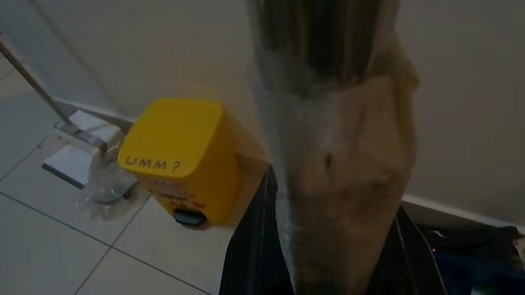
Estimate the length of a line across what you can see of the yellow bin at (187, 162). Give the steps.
True span ≈ 26.9 cm
Edges: (155, 196), (225, 123)
Span in pixels = √((225 − 155)² + (196 − 123)²) = 101 px
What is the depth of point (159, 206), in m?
1.154
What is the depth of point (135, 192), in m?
1.198
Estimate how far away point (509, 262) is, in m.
0.833
